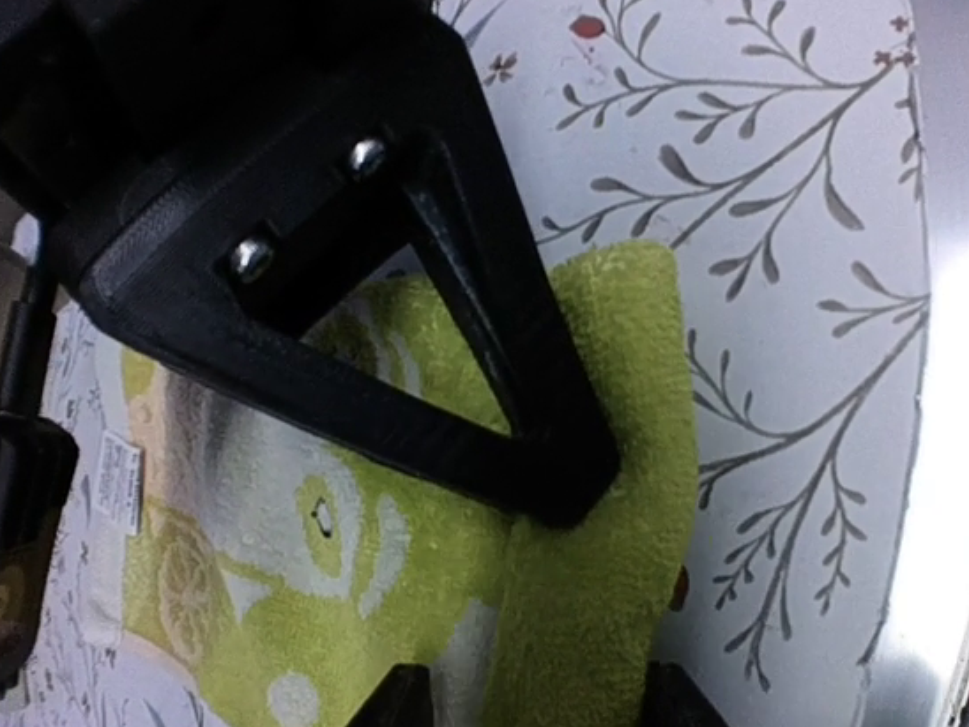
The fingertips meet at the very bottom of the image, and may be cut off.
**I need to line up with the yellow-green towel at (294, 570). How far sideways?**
5.5cm left

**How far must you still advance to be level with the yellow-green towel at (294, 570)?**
3.4cm

